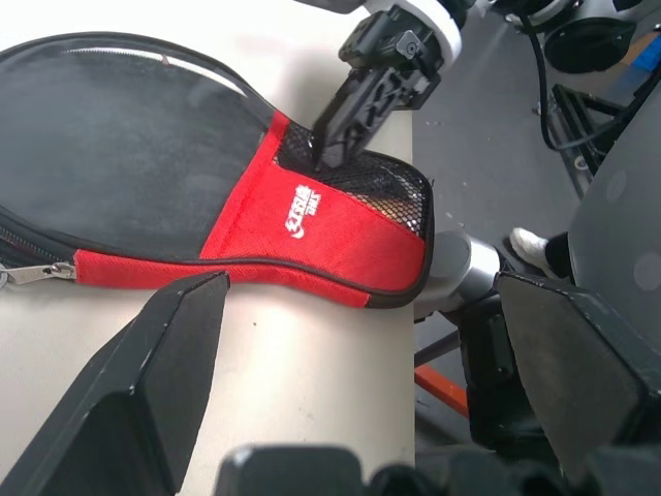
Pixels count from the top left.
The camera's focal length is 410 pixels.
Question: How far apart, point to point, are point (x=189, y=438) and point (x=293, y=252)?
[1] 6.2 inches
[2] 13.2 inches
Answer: 1

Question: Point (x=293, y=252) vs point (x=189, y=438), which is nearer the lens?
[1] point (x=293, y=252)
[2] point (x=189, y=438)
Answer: 2

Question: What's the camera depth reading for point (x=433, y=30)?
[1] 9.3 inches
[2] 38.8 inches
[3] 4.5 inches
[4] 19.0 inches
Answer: 1

